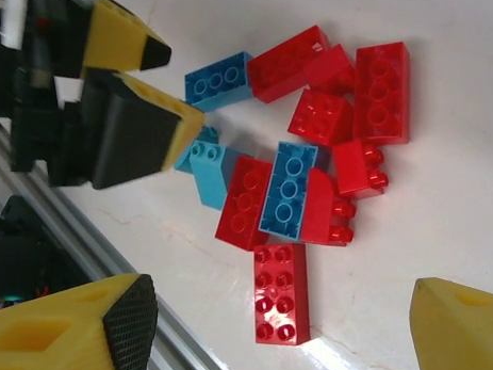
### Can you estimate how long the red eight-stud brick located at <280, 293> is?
About 6.3 centimeters, I think.

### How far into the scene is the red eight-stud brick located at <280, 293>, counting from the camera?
About 27.6 centimeters.

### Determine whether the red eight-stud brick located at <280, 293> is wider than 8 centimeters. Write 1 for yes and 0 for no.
0

